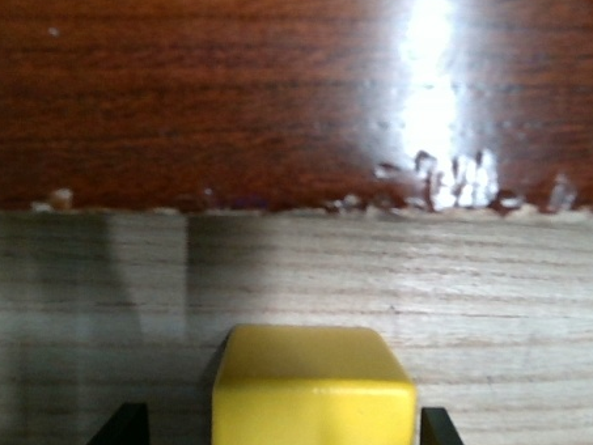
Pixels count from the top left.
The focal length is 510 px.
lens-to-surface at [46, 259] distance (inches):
6.4
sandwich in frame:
no
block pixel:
[308, 440]
